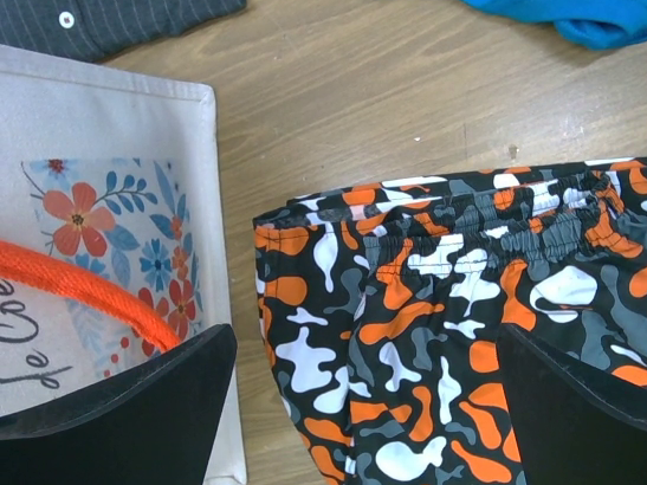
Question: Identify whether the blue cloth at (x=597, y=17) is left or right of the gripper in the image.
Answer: right

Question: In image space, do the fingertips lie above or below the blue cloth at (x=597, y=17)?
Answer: below

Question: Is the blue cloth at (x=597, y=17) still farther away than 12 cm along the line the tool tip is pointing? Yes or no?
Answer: yes

